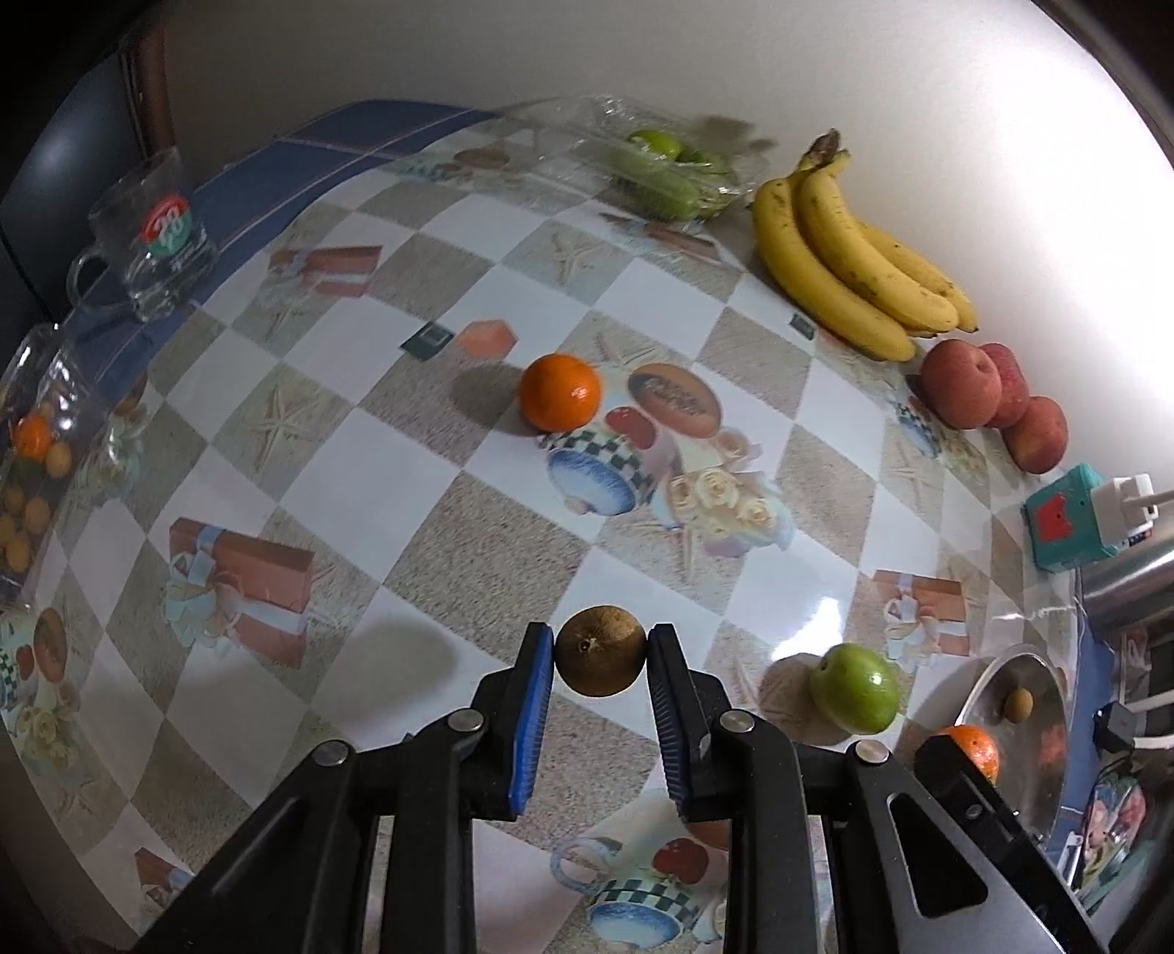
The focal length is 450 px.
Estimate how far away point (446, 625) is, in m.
0.166
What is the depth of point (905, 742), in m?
0.180
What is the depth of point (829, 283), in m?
0.254
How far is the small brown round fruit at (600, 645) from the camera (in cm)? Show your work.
Actual size ~ 2.4 cm
Opposite edges: (600, 605), (600, 697)
Apparent size = 697 - 605 = 92 px
Depth = focal length * actual size / apparent size = 450 * 2.4 / 92 = 11.7 cm
